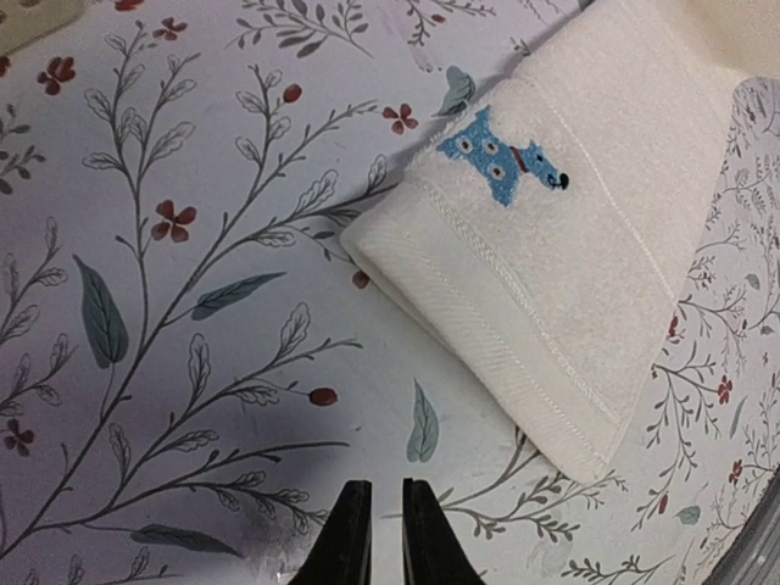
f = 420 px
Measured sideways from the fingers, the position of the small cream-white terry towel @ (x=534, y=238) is 2 inches right.
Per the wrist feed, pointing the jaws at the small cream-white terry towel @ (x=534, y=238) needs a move up.
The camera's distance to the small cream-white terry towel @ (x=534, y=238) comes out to 5 inches.
